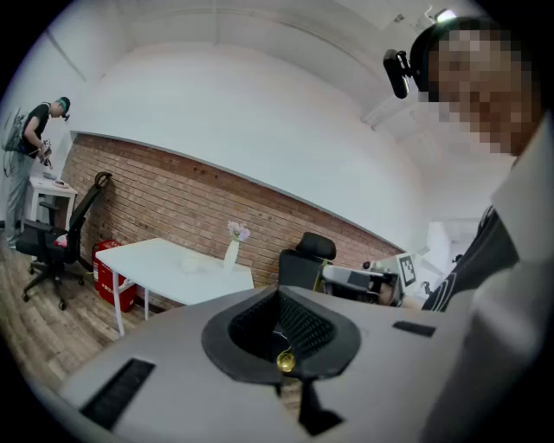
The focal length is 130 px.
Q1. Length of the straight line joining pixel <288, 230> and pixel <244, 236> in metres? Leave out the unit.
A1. 0.458

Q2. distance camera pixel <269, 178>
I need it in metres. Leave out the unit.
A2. 0.962

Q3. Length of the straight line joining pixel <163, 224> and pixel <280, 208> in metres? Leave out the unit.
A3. 1.013

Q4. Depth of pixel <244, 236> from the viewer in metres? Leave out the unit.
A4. 0.818

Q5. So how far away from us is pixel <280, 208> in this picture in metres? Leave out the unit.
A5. 1.134

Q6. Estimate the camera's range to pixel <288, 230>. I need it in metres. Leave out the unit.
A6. 1.153

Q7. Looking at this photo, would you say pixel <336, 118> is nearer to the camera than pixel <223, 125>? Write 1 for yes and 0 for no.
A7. 0

